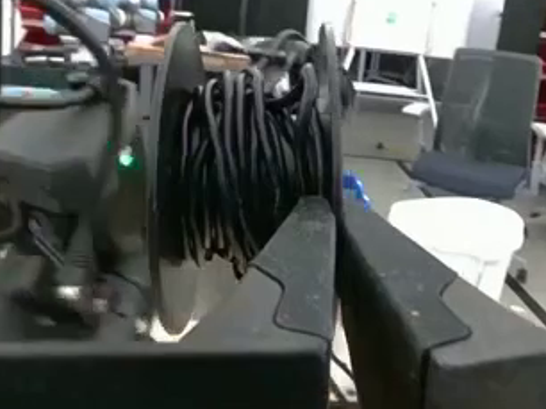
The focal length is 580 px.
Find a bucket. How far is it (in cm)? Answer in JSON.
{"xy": [466, 229], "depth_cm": 182.6}
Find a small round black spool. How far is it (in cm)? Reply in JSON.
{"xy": [181, 77], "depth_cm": 12.8}
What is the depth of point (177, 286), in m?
0.119
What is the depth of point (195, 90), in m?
0.129
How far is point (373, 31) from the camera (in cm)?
505.7
